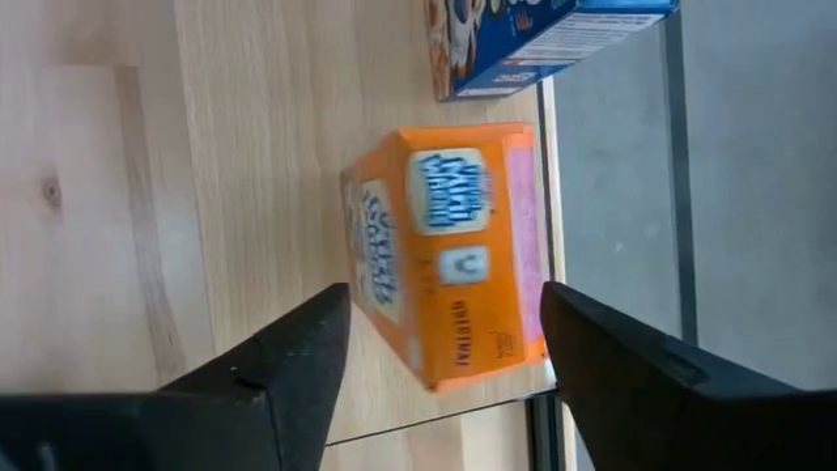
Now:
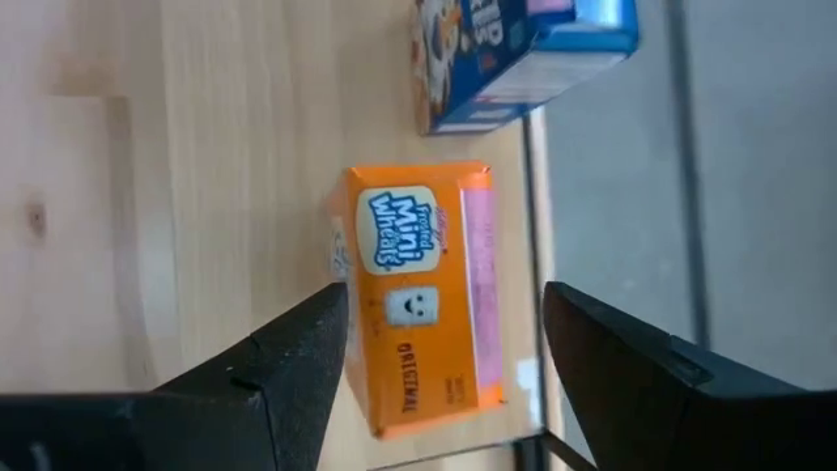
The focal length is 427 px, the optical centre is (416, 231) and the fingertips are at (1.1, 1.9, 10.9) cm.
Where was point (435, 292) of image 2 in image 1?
[485, 251]
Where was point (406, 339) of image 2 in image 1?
[458, 297]
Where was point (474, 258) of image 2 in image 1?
[519, 218]
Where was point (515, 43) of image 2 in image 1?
[556, 3]
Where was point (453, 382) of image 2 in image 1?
[503, 337]
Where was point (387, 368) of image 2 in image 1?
[441, 325]
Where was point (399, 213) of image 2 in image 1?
[449, 175]
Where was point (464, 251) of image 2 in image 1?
[511, 211]
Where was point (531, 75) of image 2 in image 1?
[565, 36]
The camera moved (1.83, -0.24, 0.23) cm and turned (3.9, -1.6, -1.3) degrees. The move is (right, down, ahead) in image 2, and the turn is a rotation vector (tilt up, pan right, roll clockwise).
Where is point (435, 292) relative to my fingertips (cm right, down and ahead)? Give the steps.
Same point in image 1: (485, 251)
Lens distortion: small
Corrected for the turn = (485, 251) rotated by (-3.9, 1.6, 1.3) degrees = (497, 282)
Shift in x = 497 − 435 = 62 px
Pixels from centre = 497 − 416 = 81 px
Depth = (focal length × move right − pixels from centre × move ahead) ÷ shift = (427 × 1.83 − 81 × 0.23) ÷ 62 = (781.41 − 18.63) ÷ 62 = 762.78 ÷ 62 = 12.3 cm
Right of the camera = (x − centre x) × depth ÷ focal length = (435 − 416) × 12.3 ÷ 427 = 0.5 cm
Down from the camera = (y − centre y) × depth ÷ focal length = (292 − 231) × 12.3 ÷ 427 = 1.8 cm
Offset = (right, down, depth) − fingertips = (0.5, 1.8, 12.3) − (1.1, 1.9, 10.9) = (-0.6, -0.1, 1.4) cm
Between the fingers? maybe
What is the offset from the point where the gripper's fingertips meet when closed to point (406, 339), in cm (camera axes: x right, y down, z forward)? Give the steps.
Same point in image 1: (458, 297)
Lens distortion: small
Corrected for the turn = (458, 297) rotated by (-3.9, 1.6, 1.3) degrees = (469, 328)
Shift in x = 469 − 406 = 63 px
Pixels from centre = 469 − 416 = 53 px
Depth = (focal length × move right − pixels from centre × move ahead) ÷ shift = (427 × 1.83 − 53 × 0.23) ÷ 63 = (781.41 − 12.19) ÷ 63 = 769.22 ÷ 63 = 12.2 cm
Right of the camera = (x − centre x) × depth ÷ focal length = (406 − 416) × 12.2 ÷ 427 = -0.3 cm
Down from the camera = (y − centre y) × depth ÷ focal length = (339 − 231) × 12.2 ÷ 427 = 3.1 cm
Offset = (right, down, depth) − fingertips = (-0.3, 3.1, 12.2) − (1.1, 1.9, 10.9) = (-1.4, 1.2, 1.3) cm
Between the fingers? maybe
